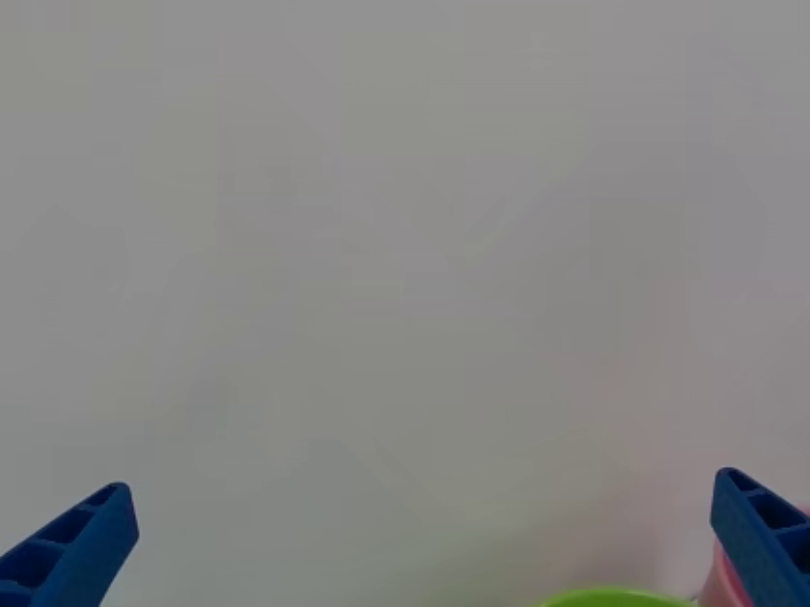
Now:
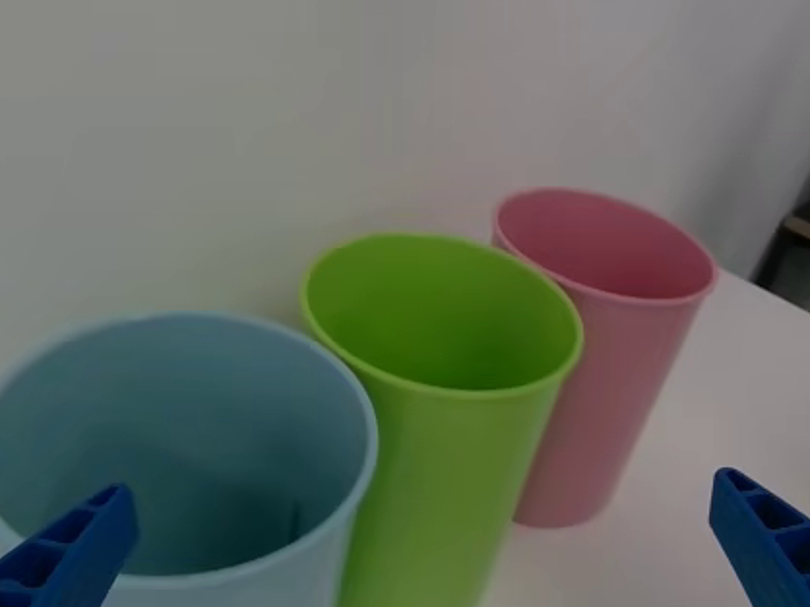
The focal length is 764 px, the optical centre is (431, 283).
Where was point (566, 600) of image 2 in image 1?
out of view
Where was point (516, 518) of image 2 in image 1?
out of view
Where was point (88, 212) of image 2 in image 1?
[234, 574]
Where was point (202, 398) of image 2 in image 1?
out of view
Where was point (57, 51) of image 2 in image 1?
[228, 402]
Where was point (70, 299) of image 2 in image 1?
out of view
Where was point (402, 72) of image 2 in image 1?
[604, 379]
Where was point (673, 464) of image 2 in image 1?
out of view
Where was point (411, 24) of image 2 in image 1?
[621, 328]
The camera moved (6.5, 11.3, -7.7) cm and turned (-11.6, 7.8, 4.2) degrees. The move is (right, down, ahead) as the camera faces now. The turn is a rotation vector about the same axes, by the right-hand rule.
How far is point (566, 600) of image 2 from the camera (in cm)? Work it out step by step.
Same point in image 1: out of view, so can't triangulate
Depth ≈ 52.5 cm
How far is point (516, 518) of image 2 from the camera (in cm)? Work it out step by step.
Same point in image 1: out of view, so can't triangulate
Depth ≈ 57.4 cm
